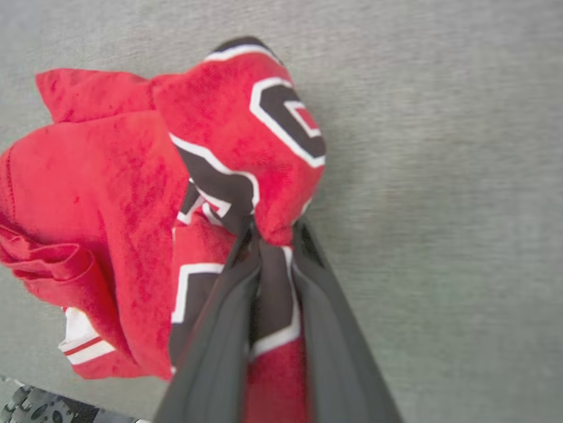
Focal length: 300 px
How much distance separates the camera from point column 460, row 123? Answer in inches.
5.1 inches.
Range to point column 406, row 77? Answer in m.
Maybe 0.136 metres.
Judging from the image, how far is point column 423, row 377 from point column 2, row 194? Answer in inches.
About 9.2 inches, straight-line.
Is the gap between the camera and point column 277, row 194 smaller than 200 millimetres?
yes
